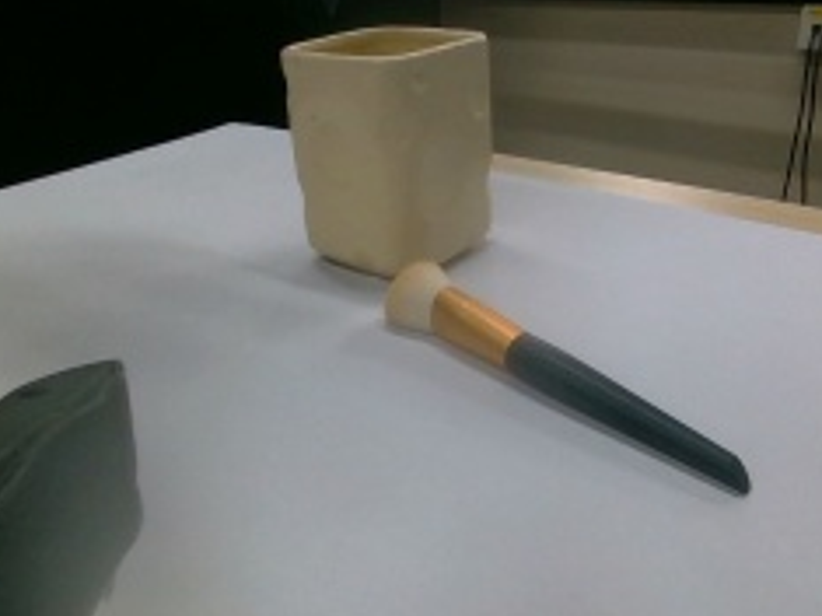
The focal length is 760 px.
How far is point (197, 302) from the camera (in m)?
0.37
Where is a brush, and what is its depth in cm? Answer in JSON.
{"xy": [428, 309], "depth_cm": 32.2}
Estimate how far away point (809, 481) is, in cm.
23.5
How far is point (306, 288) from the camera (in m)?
0.38
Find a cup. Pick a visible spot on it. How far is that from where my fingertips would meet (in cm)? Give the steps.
Where the fingertips would meet: pixel (496, 379), depth ≈ 11.2 cm
Cup: pixel (390, 82), depth ≈ 32.6 cm
Ahead = object depth − fingertip depth = 32.6 − 11.2 = 21.4 cm
Right of the fingertips ≈ -2.9 cm
Down from the fingertips ≈ -11.5 cm
Straight-line distance = √(ahead² + right² + down²) = √(21.4² + (-2.9)² + (-11.5)²) = 24.5 cm
